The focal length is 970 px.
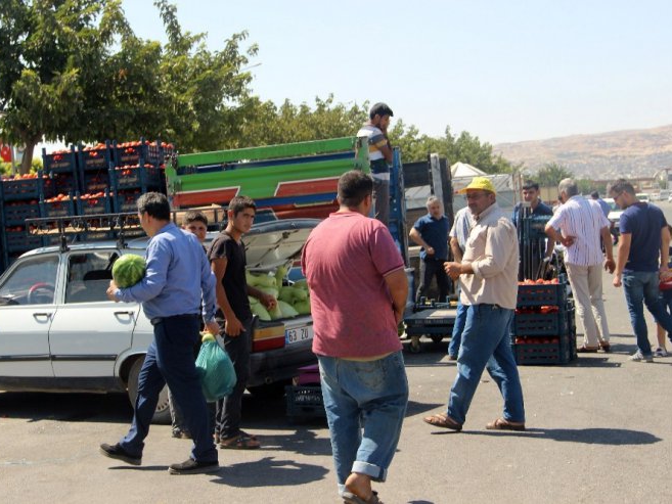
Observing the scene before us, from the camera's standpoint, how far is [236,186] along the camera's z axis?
1151 centimetres

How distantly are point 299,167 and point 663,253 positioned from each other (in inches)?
165

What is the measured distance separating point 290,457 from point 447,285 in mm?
7433

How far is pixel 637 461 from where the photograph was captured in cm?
642

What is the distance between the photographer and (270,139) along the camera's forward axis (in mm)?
39621

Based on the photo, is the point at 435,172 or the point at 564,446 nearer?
the point at 564,446

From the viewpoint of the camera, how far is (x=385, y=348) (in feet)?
17.3

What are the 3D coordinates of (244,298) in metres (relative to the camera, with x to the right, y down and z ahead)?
(-0.71, 0.36, 7.52)

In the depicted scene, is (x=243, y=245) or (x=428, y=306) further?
(x=428, y=306)

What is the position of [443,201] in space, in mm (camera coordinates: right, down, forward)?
(2098, -979, 18972)

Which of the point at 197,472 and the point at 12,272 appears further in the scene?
the point at 12,272

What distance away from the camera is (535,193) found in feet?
43.5

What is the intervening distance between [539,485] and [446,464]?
2.57 feet

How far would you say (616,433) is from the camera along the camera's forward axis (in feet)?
23.7

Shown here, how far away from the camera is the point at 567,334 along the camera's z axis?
1061 centimetres

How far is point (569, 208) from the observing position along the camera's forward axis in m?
11.5

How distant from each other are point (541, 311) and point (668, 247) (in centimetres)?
157

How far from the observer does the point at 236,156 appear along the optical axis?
11.5 m

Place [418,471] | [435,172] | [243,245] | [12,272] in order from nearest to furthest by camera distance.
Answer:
1. [418,471]
2. [243,245]
3. [12,272]
4. [435,172]

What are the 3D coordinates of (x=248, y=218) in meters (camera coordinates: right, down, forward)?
(-0.67, -0.26, 7.39)

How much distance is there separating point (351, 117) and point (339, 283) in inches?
1586

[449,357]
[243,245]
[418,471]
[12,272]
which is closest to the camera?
[418,471]

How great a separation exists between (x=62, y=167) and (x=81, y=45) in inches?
346
